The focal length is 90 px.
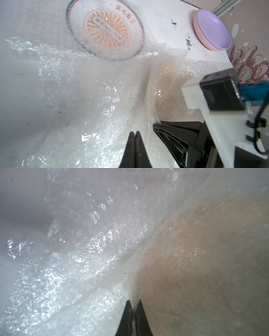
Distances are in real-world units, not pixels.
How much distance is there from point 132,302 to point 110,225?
0.10 metres

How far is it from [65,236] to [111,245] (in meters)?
0.08

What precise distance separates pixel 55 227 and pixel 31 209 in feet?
0.21

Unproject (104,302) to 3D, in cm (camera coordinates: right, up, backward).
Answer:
(-3.7, -6.2, -12.1)

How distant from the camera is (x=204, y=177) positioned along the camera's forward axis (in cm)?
11.4

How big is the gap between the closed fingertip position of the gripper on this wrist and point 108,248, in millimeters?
72

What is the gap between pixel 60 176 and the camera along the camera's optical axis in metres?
0.16

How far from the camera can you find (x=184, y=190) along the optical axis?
0.12 metres

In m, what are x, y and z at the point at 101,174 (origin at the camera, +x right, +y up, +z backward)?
(-0.049, 0.108, -0.143)

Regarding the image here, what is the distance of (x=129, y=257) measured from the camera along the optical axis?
12.5 centimetres

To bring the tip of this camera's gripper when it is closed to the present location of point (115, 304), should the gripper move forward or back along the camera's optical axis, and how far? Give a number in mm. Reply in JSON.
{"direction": "forward", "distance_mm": 26}

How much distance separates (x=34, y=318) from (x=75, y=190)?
0.19 metres

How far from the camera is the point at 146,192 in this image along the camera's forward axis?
0.13 metres

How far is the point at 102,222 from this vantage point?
0.440 ft

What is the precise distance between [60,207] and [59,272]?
96 mm

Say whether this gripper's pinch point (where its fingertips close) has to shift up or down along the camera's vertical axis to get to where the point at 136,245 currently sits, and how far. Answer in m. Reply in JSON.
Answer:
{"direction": "up", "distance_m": 0.058}

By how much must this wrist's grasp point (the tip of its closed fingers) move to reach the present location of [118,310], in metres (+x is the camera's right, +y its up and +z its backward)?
(-0.020, -0.020, -0.025)

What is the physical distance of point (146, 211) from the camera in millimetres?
123

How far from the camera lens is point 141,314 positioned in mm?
73

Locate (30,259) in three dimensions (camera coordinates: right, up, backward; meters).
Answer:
(-0.169, -0.012, -0.154)

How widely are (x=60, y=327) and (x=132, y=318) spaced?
0.408ft

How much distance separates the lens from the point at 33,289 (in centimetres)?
14.5

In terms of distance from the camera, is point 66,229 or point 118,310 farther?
point 66,229

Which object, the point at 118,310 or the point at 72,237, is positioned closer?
the point at 118,310

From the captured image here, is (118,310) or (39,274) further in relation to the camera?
(39,274)
